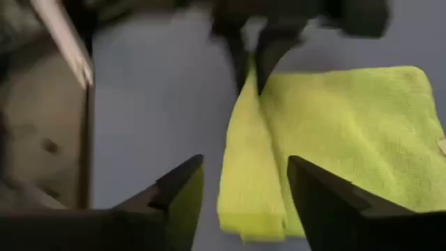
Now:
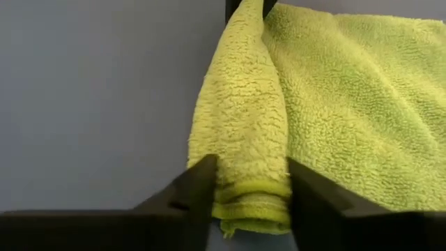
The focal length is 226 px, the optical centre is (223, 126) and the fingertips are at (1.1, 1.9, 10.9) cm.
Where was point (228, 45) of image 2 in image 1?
[234, 120]
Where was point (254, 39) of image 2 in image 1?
[252, 114]
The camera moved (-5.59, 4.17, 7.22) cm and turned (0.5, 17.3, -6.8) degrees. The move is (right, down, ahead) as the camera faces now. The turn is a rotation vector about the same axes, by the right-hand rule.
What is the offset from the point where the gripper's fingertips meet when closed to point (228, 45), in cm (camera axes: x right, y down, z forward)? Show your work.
Same point in image 1: (234, 120)
Lens distortion: small
Corrected for the turn = (234, 120) rotated by (-0.5, -17.3, 6.8) degrees = (165, 119)
Shift in y = 119 - 45 = 74 px
Pixels from centre = 119 - 126 = -7 px
Depth = (focal length * move down - pixels from centre * move ahead) / shift = (226 * 4.17 - (-7) * 7.22) / 74 = (942.42 - (-50.54)) / 74 = 992.96 / 74 = 13.4 cm
Right of the camera = (x - centre x) * depth / focal length = (228 - 223) * 13.4 / 226 = 0.3 cm
Down from the camera = (y - centre y) * depth / focal length = (45 - 126) * 13.4 / 226 = -4.8 cm
Offset = (right, down, depth) - fingertips = (0.3, -4.8, 13.4) - (1.1, 1.9, 10.9) = (-0.8, -6.7, 2.5) cm
Between the fingers? no
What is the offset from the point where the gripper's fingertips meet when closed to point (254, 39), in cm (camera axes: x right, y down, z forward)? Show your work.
Same point in image 1: (252, 114)
Lens distortion: small
Corrected for the turn = (252, 114) rotated by (-0.5, -17.3, 6.8) degrees = (184, 115)
Shift in y = 115 - 39 = 76 px
Pixels from centre = 115 - 126 = -11 px
Depth = (focal length * move down - pixels from centre * move ahead) / shift = (226 * 4.17 - (-11) * 7.22) / 76 = (942.42 - (-79.42)) / 76 = 1021.84 / 76 = 13.4 cm
Right of the camera = (x - centre x) * depth / focal length = (254 - 223) * 13.4 / 226 = 1.8 cm
Down from the camera = (y - centre y) * depth / focal length = (39 - 126) * 13.4 / 226 = -5.2 cm
Offset = (right, down, depth) - fingertips = (1.8, -5.2, 13.4) - (1.1, 1.9, 10.9) = (0.7, -7.1, 2.5) cm
Between the fingers? no
